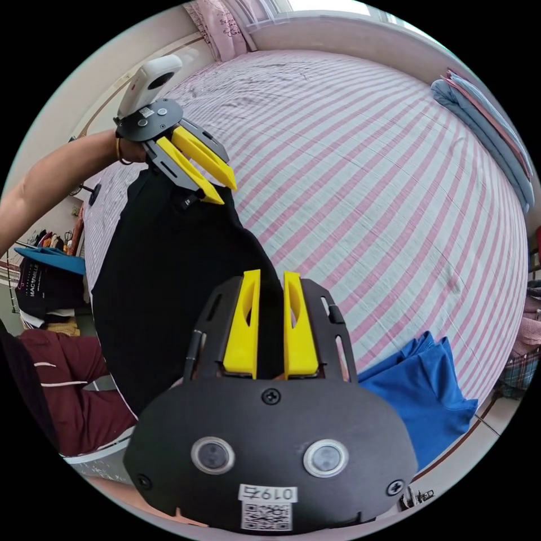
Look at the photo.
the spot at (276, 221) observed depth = 24.1cm
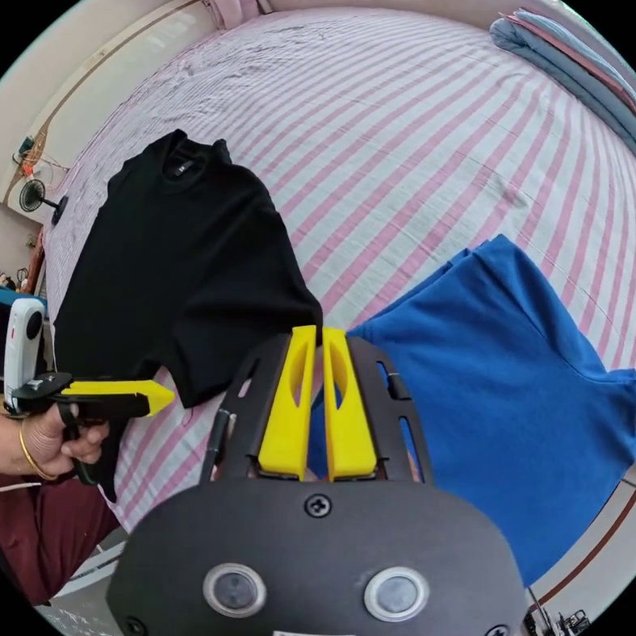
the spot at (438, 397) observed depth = 15.9cm
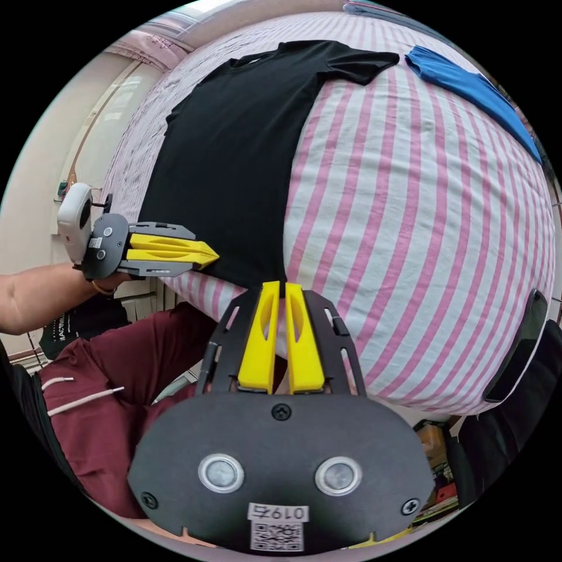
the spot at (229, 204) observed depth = 23.2cm
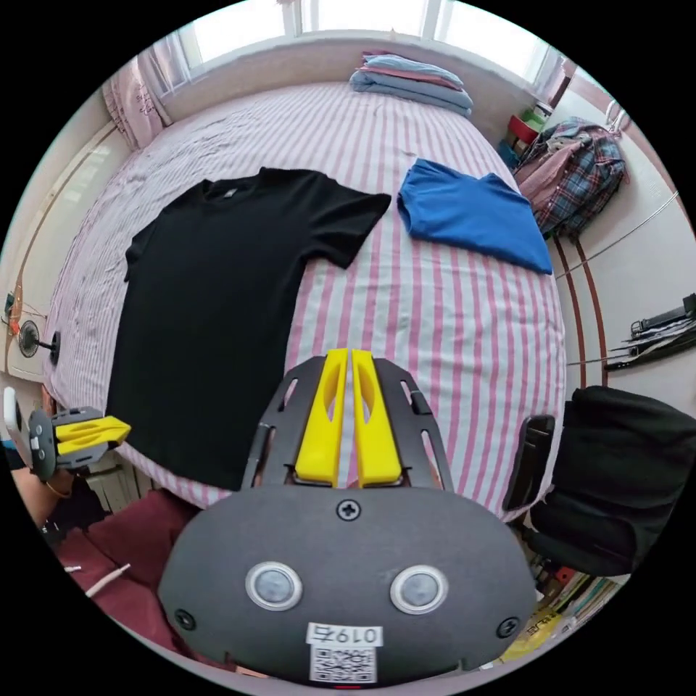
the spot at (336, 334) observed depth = 32.8cm
